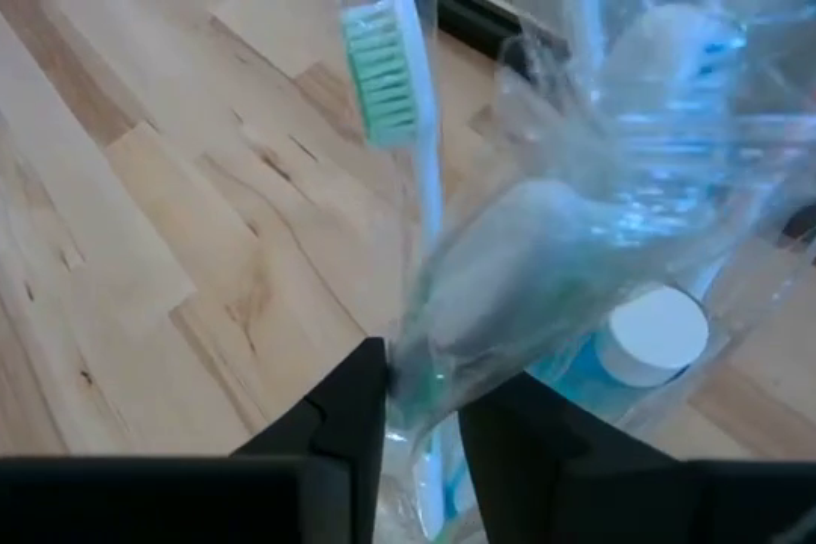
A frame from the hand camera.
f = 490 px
Question: gripper to the blue-and-white tube at (653, 340): go left or go right?
A) right
B) left
Answer: A

Question: Is the blue-and-white tube at (653, 340) still farther away than 3.2 centimeters along the line the tool tip is pointing?
A) Yes
B) No
Answer: B

